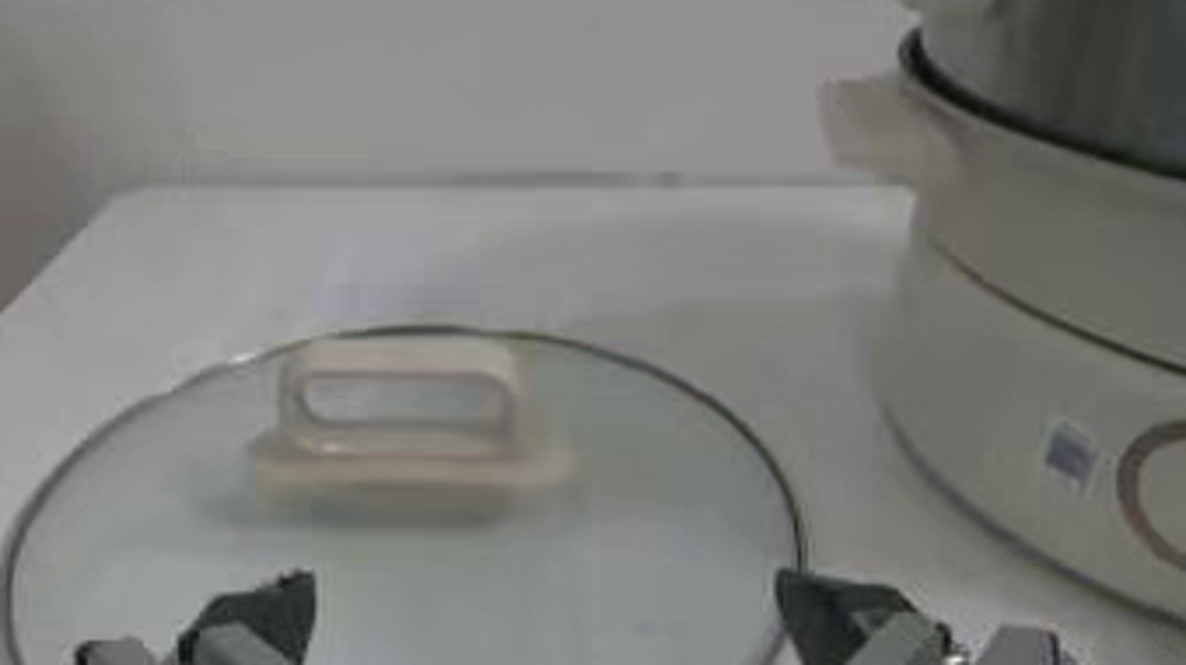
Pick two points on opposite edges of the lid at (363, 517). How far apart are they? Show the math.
Actual size ≈ 29.0 cm
Edge pixels: (16, 529), (792, 504)
Size in pixels = sqrt((792 - 16)^2 + (529 - 504)^2) = 776 px
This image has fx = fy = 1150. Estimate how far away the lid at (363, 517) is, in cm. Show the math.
Depth = focal length * actual size / size in pixels = 1150 * 29.0 / 776 = 43.0 cm
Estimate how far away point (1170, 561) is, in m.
0.345
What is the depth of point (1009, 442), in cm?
37.9
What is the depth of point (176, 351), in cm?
55.1
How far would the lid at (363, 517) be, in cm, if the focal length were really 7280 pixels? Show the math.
Depth = focal length * actual size / size in pixels = 7280 * 29.0 / 776 = 272.1 cm
